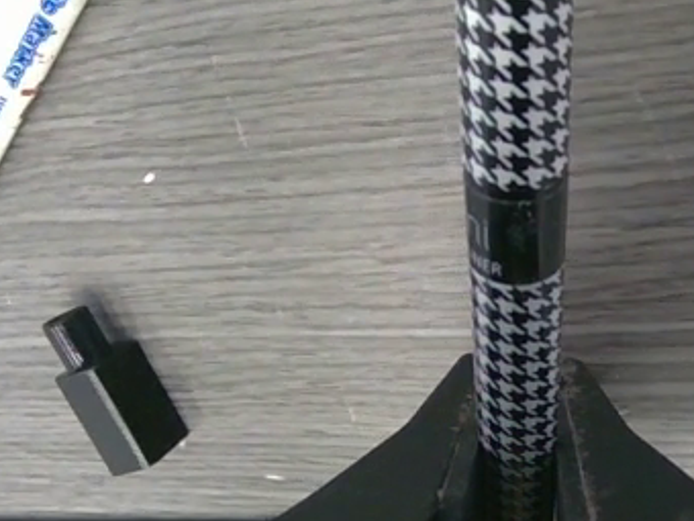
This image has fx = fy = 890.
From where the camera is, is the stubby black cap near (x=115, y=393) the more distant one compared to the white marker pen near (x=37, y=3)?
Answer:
yes
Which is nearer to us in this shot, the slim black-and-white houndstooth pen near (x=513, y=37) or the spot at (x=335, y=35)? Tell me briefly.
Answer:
I'd say the slim black-and-white houndstooth pen near (x=513, y=37).
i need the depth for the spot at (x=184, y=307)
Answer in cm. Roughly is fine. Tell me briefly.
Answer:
About 18cm.
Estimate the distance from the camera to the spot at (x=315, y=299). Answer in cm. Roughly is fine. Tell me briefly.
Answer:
Estimated at 16cm.
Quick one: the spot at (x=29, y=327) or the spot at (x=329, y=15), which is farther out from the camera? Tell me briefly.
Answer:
The spot at (x=29, y=327) is further away.
